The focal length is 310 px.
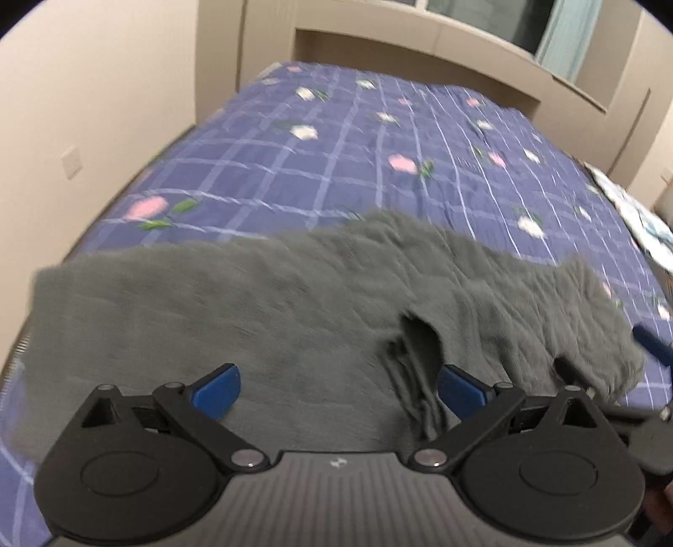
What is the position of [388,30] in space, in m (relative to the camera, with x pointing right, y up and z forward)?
(0.242, 1.278, 1.113)

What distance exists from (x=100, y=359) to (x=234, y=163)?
0.974 feet

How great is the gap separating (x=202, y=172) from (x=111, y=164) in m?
1.038

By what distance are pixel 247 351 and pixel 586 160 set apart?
2.232 m

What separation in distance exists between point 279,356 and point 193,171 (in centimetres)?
28.1

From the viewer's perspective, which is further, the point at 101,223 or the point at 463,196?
the point at 463,196

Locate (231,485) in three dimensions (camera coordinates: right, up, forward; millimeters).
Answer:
(-21, -38, 50)

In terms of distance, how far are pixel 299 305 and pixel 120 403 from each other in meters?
0.144

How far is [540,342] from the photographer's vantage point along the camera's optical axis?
0.208 meters

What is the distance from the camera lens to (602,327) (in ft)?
0.759

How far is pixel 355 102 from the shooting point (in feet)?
2.048

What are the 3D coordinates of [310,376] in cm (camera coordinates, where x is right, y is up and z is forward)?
(-1.8, -5.3, 18.9)

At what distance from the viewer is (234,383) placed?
5.13 inches

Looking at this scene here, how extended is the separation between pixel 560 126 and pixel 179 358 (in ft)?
6.778

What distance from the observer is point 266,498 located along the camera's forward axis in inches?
1.86

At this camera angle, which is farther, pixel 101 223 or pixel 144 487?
pixel 101 223

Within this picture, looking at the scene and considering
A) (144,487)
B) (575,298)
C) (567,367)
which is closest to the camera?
(144,487)

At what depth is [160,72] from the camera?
1.004 m

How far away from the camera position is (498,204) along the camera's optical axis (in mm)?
434

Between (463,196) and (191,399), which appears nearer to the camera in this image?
(191,399)

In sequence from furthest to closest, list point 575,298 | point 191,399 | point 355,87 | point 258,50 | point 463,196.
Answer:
point 258,50 → point 355,87 → point 463,196 → point 575,298 → point 191,399

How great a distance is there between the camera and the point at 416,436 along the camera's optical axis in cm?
17.6

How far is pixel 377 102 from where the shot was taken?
659 mm
